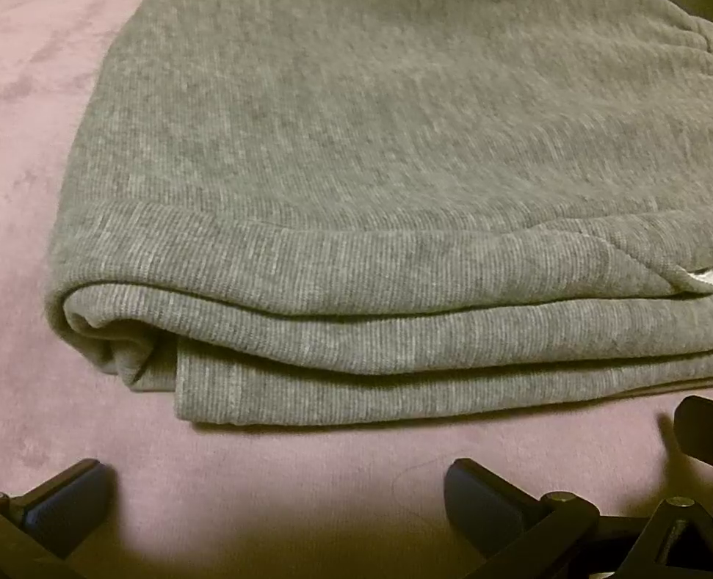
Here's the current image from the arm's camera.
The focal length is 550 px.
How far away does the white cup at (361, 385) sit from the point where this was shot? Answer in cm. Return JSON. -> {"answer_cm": null}
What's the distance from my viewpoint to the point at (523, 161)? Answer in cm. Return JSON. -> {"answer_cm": 18.9}
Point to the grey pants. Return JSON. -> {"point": [381, 155]}
